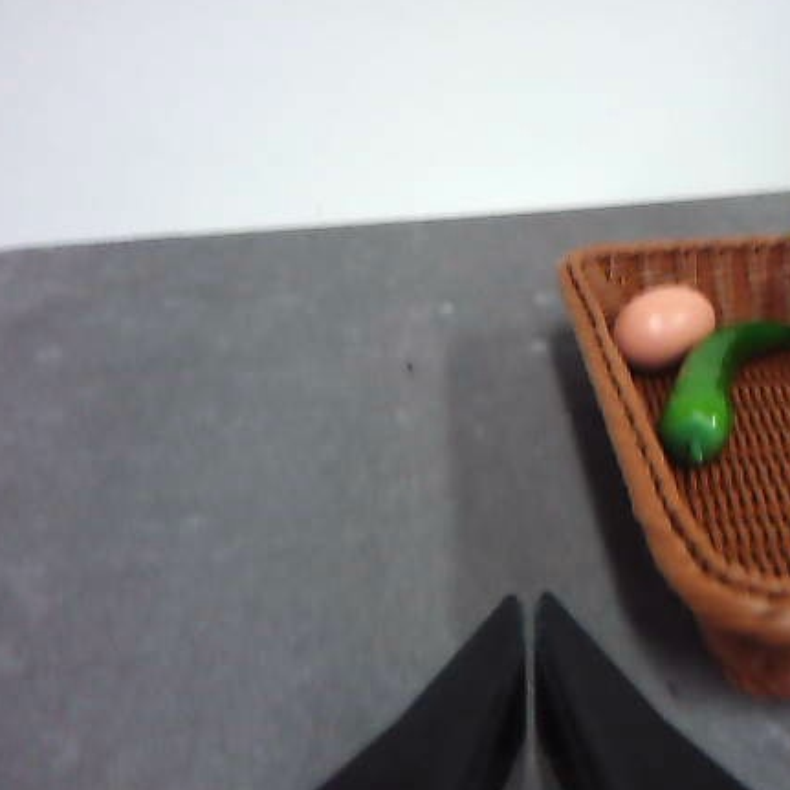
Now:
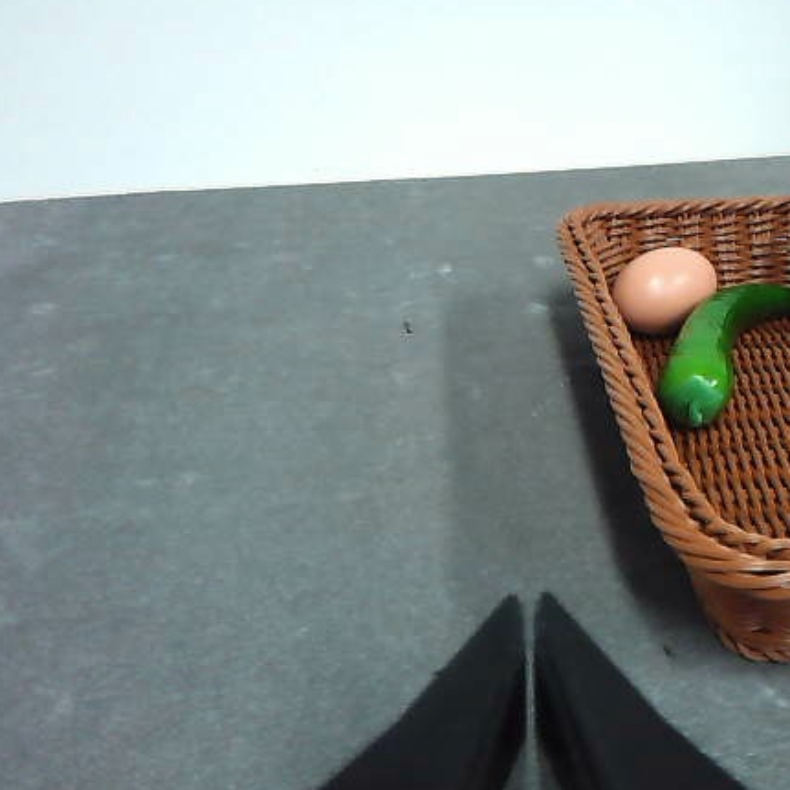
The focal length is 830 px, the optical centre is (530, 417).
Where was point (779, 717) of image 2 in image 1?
[785, 756]
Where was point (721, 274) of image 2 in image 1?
[719, 311]
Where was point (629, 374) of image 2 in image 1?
[630, 416]
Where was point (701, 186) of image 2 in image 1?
[698, 222]
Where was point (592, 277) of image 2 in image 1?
[592, 320]
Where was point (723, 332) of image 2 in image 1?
[722, 370]
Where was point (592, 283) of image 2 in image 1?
[592, 326]
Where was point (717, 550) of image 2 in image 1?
[719, 594]
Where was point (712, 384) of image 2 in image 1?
[712, 422]
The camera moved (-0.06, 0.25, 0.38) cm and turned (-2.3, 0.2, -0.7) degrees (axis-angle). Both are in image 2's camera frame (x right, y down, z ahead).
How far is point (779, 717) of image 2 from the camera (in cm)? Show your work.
Match in image 1: (785, 756)
Lens distortion: small
With the camera's turn undone = (785, 756) rotated by (2.3, -0.2, 0.7) degrees = (774, 720)
Shift in x = 774 − 779 = -5 px, too small to triangulate
Estimated depth ≈ 25.4 cm
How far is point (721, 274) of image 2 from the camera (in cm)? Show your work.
Match in image 1: (719, 311)
Lens distortion: small
With the camera's turn undone = (719, 311) rotated by (2.3, -0.2, 0.7) degrees = (719, 279)
Shift in y = 279 − 274 = 5 px, too small to triangulate
Estimated depth ≈ 46.9 cm
